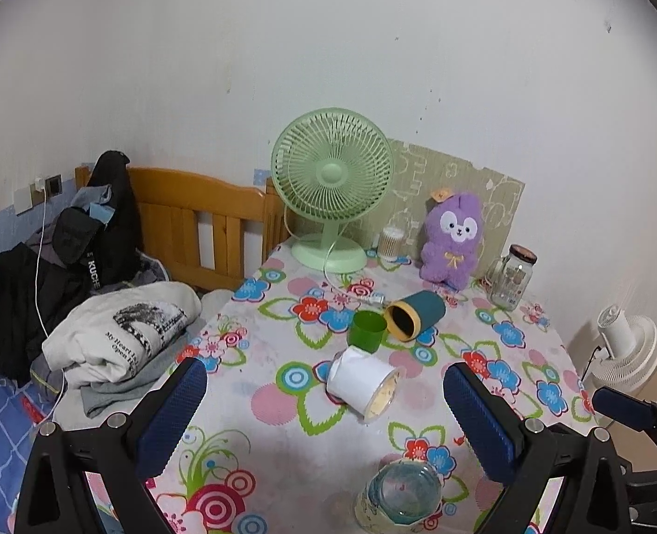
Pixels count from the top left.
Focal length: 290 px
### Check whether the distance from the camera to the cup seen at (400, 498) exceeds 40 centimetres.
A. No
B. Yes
A. No

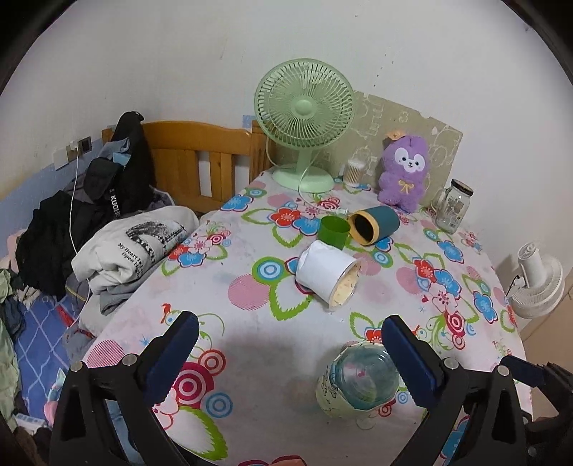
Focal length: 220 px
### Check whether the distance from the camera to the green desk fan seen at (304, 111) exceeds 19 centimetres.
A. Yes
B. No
A. Yes

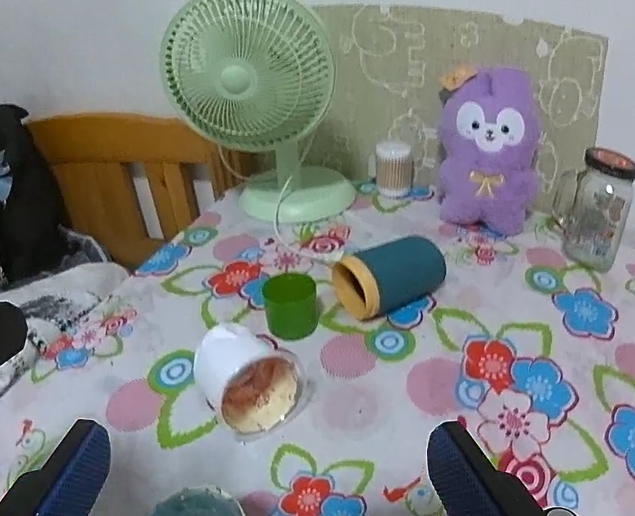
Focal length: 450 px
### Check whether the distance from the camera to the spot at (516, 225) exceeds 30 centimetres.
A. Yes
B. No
A. Yes

